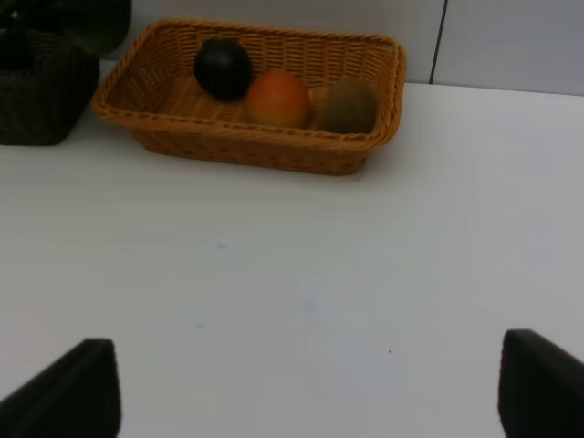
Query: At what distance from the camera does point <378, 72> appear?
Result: Somewhere near 24.7 inches.
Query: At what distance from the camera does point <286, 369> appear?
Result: Somewhere near 16.1 inches.
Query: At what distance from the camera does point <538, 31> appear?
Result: Somewhere near 23.6 inches.
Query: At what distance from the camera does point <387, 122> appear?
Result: Somewhere near 20.1 inches.
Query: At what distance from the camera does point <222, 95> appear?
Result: Somewhere near 24.3 inches.
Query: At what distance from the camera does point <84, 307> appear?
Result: Somewhere near 17.7 inches.
